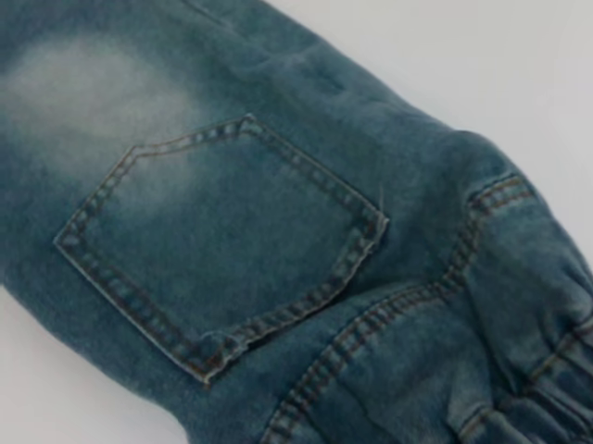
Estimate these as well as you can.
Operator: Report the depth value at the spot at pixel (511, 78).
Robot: 31.0 centimetres
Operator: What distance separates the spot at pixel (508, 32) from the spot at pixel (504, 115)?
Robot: 5.1 centimetres
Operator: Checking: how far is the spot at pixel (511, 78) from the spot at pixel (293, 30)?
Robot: 12.9 centimetres
